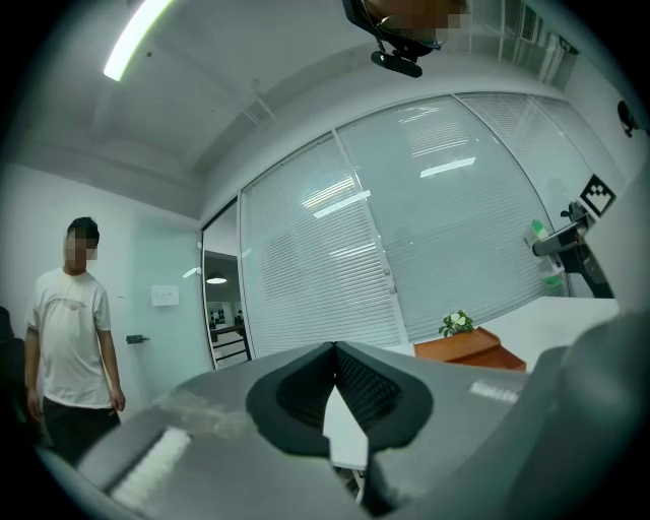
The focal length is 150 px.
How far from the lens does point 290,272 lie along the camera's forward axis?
3.273ft

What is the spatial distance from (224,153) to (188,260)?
5.123 feet

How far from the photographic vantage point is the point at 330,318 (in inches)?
33.12

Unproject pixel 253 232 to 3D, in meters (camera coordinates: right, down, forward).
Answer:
(-0.624, -0.245, 1.220)

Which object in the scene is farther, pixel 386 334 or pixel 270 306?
pixel 270 306

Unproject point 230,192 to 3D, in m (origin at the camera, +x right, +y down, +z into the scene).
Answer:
(-1.070, -0.759, 1.452)

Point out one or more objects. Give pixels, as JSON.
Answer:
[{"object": "brown box", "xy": [469, 347]}]

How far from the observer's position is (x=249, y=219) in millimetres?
1269

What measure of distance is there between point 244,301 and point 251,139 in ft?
6.064

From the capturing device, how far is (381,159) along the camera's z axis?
2.671 feet

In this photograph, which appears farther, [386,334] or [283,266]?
[283,266]

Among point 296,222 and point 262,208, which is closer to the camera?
point 296,222

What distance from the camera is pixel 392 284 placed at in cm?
71.1

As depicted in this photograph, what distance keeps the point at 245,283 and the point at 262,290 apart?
8.54 inches

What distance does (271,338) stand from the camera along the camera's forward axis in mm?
1002

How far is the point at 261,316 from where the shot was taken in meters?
1.064

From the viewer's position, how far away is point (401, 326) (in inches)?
26.23

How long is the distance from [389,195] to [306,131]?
0.980 metres
